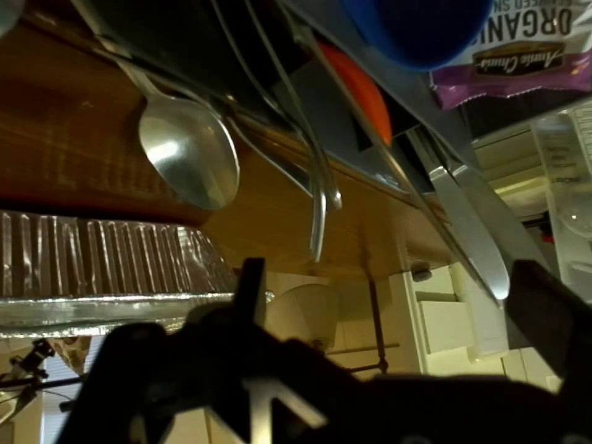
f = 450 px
The z-distance from the camera to the spoon seen at [192, 144] is 21.3 cm.
The point at [530, 338] appears at a camera distance of 14.4 cm.
Checking the point at [422, 280] against the snack packet seen at [518, 55], the farther from the camera turns out to be the point at [422, 280].
Measured from the camera, the farther of the point at [522, 242] and the blue cup seen at [426, 28] is the point at [522, 242].
Relative to the camera, the point at [346, 179] sits at a depth of 31.6 cm.
From the blue cup seen at [426, 28] to the snack packet seen at [518, 55] it is 9.0 cm.
As the crow flies, the point at [259, 146] to the spoon seen at [192, 144] is 4.0 cm.
